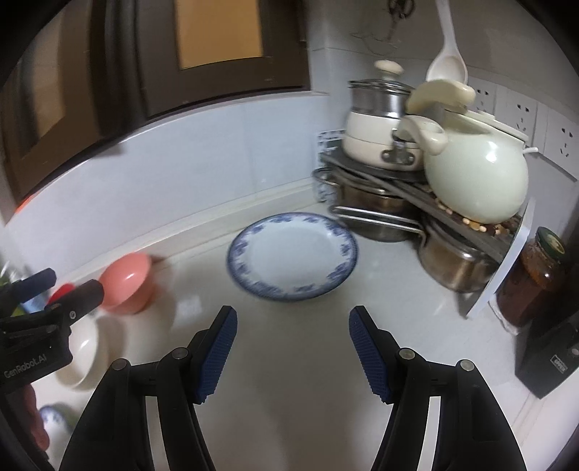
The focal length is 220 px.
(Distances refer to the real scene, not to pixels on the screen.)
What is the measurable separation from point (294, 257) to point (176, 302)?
20.7 centimetres

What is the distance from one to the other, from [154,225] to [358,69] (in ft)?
1.72

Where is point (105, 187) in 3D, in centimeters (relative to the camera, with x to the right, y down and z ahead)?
(-32.2, -10.5, 27.2)

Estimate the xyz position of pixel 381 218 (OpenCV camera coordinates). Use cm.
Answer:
(13.9, -4.8, 32.8)

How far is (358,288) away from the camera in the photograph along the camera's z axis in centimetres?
31.0

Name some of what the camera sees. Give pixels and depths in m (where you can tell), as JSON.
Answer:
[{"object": "black box", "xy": [550, 359]}, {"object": "corner rack", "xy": [409, 188], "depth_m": 0.274}, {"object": "jar", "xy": [532, 279]}, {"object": "pink bowl", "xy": [127, 283], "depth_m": 0.322}, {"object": "white bowl", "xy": [85, 357]}, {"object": "pale green kettle-like pot", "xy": [478, 178], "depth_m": 0.160}]

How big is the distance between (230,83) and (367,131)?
274 millimetres

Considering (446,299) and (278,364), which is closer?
(278,364)

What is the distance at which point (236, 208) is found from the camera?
42.3cm

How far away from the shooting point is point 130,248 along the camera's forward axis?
351 millimetres

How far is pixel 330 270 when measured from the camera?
13.15 inches

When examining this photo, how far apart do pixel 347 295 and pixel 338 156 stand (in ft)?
0.80

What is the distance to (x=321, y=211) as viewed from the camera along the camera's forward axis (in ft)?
1.55

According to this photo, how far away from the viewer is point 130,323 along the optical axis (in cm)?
27.9

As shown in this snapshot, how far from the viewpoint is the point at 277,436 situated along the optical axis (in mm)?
167

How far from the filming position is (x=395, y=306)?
0.28 metres

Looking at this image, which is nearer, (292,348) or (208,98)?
(292,348)

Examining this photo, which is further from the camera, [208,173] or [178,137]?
[208,173]
